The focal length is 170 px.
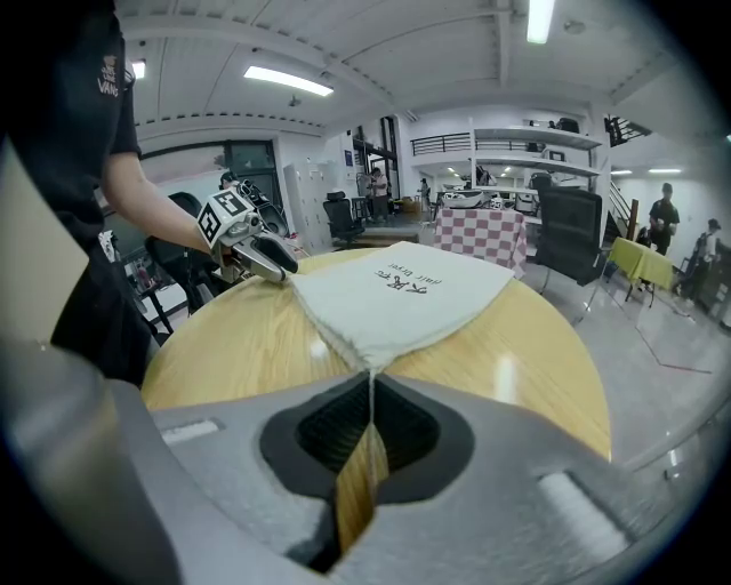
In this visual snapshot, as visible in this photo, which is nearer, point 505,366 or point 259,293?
point 505,366

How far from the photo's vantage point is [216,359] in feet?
0.519

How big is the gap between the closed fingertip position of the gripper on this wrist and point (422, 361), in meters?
0.065

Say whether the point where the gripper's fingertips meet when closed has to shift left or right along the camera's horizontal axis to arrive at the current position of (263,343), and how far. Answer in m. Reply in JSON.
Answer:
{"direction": "left", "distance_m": 0.120}

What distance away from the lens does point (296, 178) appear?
2.787 metres

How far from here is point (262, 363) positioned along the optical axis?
0.506 feet

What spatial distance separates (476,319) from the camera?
0.178m

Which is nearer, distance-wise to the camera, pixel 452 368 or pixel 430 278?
pixel 452 368

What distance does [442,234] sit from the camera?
50.42 inches

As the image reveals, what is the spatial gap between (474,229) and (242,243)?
1.356 metres

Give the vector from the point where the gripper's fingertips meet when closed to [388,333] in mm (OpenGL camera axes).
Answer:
(24, 12, -48)

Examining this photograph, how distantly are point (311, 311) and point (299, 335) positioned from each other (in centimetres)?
3.9

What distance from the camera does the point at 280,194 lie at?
313.1cm

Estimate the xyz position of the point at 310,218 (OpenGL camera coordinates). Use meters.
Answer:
(-1.209, 1.398, -3.238)

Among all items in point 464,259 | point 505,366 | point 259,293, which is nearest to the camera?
point 505,366

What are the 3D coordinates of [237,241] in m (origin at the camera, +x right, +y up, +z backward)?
(-0.225, 0.079, -0.245)

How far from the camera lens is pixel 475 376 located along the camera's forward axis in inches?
4.75

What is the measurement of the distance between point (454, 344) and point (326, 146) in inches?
192.46

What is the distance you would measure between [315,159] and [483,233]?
157.22 inches

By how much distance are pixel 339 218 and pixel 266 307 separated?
2879 millimetres

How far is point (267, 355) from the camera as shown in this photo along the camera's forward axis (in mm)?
164

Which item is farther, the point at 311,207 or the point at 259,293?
the point at 311,207

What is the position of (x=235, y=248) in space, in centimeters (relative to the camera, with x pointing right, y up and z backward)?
(-22.3, 6.6, -24.1)

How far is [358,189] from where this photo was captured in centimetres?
441.1

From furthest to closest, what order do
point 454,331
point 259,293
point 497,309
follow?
point 259,293 → point 497,309 → point 454,331

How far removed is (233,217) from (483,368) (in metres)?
0.388

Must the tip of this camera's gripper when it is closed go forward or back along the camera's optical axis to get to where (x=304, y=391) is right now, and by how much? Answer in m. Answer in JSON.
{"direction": "back", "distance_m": 0.030}
